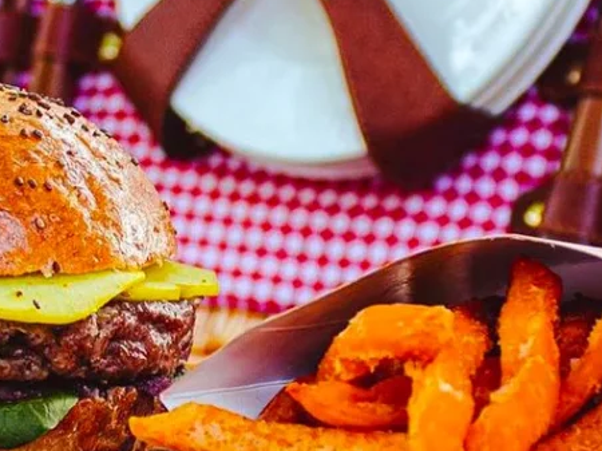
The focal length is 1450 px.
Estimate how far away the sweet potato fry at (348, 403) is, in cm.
35.1
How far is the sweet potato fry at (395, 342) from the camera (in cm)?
34.0
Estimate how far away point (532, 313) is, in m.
0.343
